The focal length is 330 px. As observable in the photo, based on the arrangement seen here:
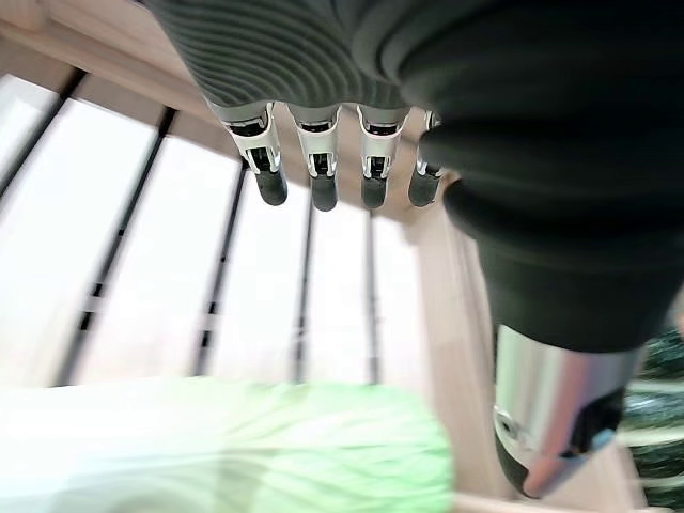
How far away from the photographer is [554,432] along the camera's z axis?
7.0 cm

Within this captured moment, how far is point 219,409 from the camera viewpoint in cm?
18.7

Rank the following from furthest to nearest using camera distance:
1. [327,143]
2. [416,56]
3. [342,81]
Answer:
[327,143] > [342,81] > [416,56]

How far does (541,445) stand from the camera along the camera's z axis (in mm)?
72

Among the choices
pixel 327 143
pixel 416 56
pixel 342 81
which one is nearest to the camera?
pixel 416 56

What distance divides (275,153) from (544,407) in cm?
12.9

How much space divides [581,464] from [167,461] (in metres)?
0.17

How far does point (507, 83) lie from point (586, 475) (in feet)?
0.88

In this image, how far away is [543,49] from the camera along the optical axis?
43mm

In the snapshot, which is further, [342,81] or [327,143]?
[327,143]

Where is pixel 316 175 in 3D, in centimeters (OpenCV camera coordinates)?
(-1.6, -5.0, 16.4)

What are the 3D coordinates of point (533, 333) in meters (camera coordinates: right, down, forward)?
(0.035, 0.011, 0.065)

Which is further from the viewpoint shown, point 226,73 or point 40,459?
point 40,459

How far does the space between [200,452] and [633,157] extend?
0.20 meters

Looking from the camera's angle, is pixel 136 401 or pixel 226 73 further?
pixel 136 401

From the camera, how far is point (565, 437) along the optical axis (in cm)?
6.9

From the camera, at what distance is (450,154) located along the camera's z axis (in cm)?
6.1

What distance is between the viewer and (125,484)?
0.16 metres

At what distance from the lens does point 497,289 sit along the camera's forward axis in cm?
6.7

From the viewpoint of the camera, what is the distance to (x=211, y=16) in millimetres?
64

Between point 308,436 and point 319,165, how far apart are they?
0.15m

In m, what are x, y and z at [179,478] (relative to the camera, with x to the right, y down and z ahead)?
(-0.082, 0.096, 0.163)
